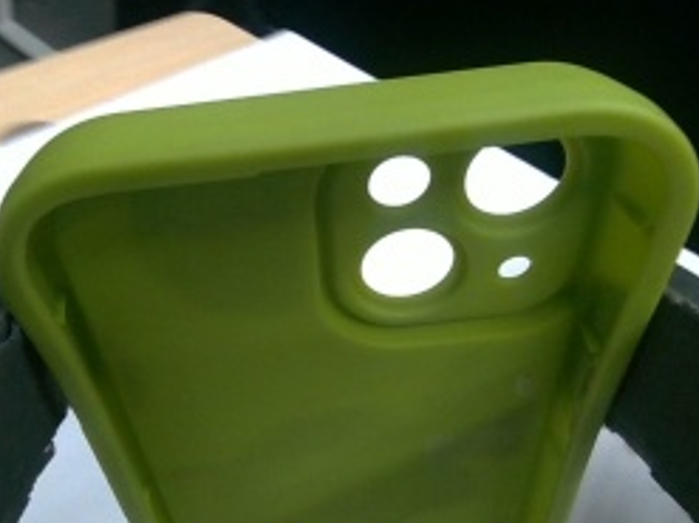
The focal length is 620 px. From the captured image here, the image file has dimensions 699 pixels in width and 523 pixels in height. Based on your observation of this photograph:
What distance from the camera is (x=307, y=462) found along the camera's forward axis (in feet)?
0.32

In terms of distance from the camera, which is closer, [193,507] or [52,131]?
[193,507]

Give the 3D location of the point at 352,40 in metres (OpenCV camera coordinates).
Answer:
(0.004, -0.469, 1.294)

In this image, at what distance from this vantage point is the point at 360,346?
83 millimetres

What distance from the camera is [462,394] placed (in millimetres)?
91

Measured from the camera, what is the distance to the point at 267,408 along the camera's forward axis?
88 millimetres

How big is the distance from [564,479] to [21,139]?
1.131 feet

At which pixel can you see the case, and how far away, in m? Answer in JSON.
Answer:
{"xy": [270, 388], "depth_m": 0.086}

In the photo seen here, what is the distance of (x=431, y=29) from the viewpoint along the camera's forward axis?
3.743ft

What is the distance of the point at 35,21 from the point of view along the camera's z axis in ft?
5.53

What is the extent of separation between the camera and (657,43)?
34.71 inches

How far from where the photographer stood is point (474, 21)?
1075 millimetres

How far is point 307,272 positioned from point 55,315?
30 mm

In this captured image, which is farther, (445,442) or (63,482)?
(63,482)

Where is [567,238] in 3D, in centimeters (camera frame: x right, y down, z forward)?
(2.7, -0.3, 8.0)

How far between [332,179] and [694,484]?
2.18 inches
